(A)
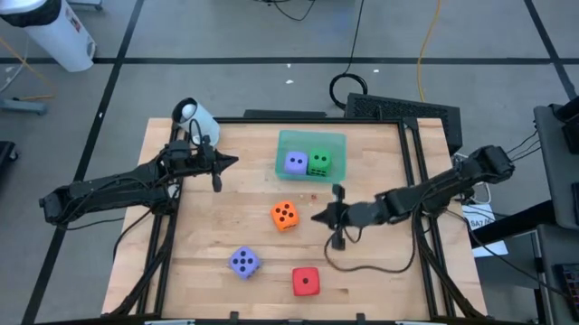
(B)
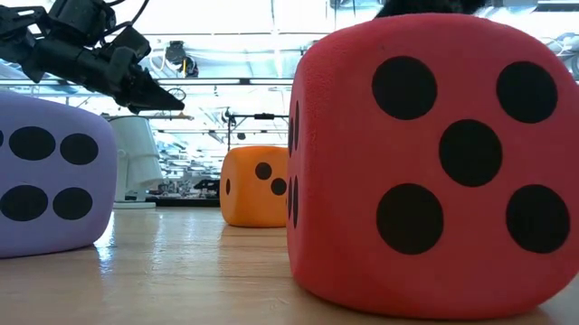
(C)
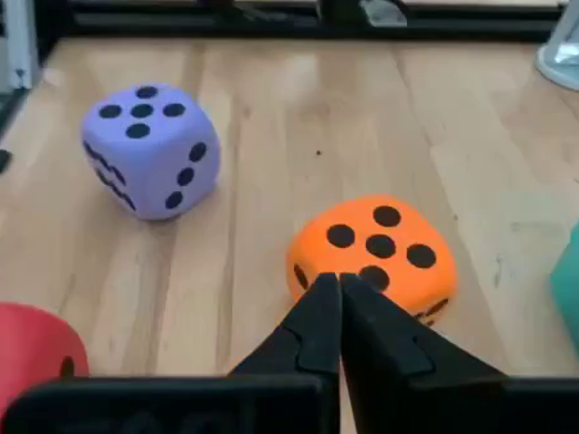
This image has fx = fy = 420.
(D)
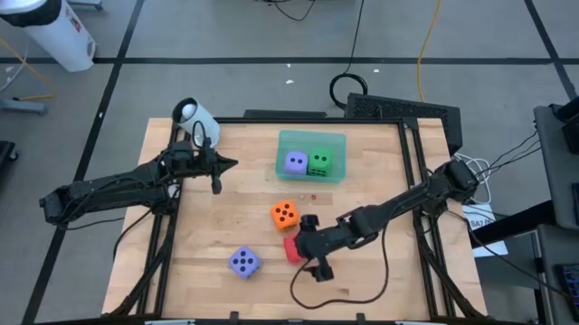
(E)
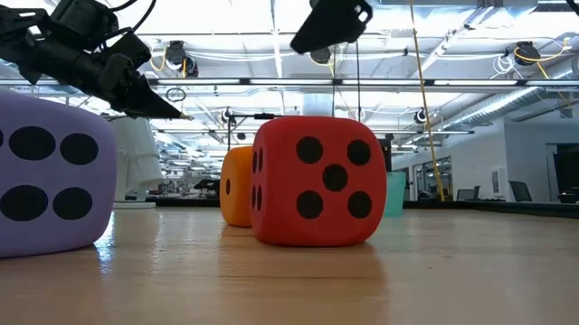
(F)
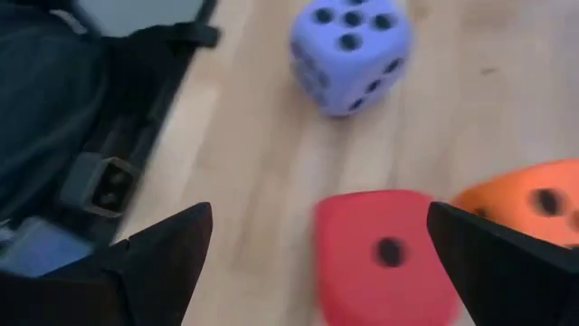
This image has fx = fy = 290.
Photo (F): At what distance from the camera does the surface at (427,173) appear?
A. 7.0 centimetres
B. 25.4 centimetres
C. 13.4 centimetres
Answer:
B
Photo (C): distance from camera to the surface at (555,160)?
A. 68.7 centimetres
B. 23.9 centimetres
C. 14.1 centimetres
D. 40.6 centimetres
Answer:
D
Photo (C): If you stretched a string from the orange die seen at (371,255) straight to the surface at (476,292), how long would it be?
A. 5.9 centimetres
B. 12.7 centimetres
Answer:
B
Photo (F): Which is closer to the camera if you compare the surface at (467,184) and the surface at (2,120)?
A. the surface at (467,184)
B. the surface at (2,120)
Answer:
A
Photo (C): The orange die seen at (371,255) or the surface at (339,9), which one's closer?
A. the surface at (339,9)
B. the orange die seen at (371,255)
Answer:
B
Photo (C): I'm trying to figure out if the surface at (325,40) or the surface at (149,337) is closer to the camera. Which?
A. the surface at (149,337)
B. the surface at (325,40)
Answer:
A
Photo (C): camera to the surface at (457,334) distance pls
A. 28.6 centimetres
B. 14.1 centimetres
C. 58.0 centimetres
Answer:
A
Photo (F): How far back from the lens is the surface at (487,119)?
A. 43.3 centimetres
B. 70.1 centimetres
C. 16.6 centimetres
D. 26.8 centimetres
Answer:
D
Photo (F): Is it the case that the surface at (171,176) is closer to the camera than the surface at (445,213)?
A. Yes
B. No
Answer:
B
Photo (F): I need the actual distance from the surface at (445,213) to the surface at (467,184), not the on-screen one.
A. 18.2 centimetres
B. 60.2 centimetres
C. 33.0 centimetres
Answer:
A
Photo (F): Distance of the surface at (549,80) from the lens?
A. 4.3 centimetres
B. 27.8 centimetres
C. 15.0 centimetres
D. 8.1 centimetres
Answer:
B
